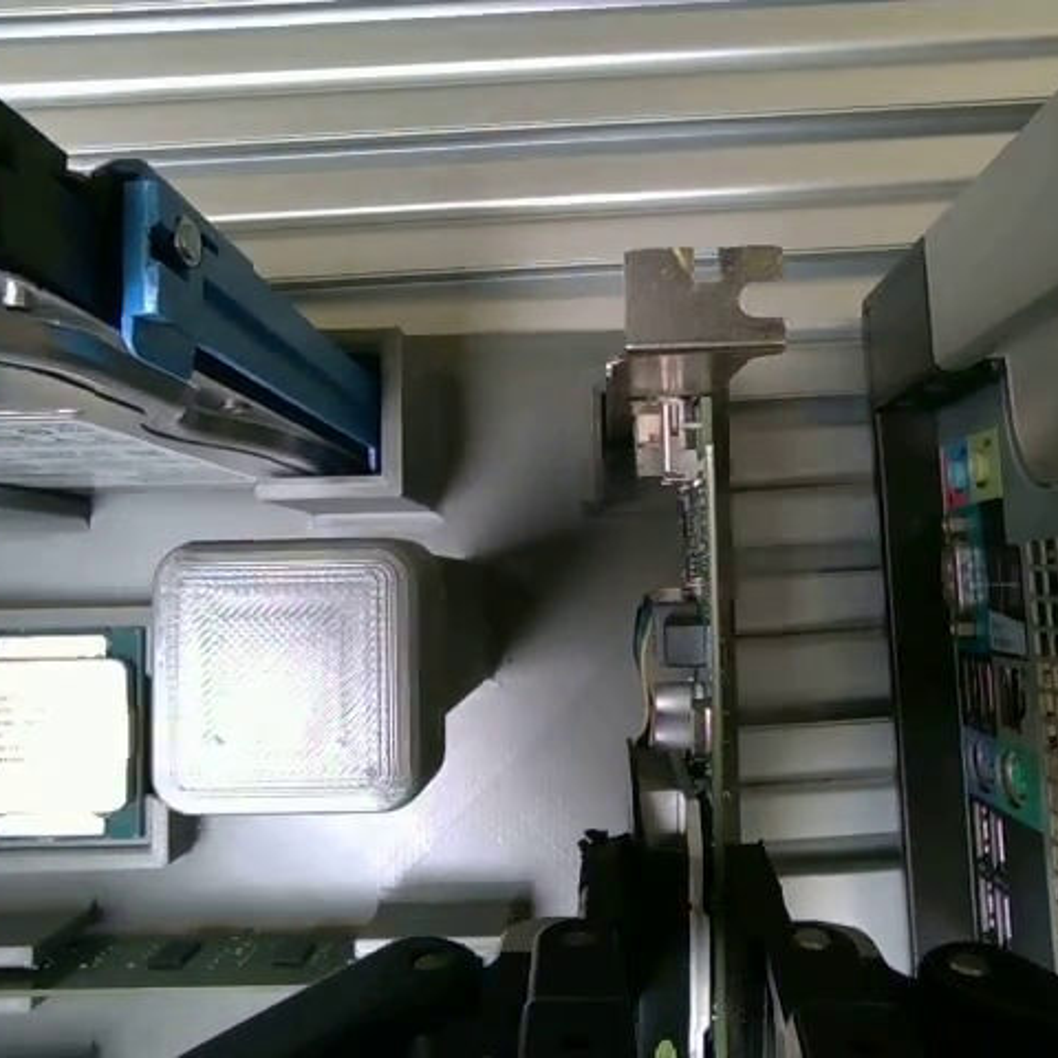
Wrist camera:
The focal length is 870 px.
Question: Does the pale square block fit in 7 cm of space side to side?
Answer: Yes.

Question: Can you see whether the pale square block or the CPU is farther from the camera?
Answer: It's the CPU.

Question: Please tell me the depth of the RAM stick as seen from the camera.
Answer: Close to 21.0 cm.

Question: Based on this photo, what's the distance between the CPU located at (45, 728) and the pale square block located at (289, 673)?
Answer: Close to 16.6 cm.

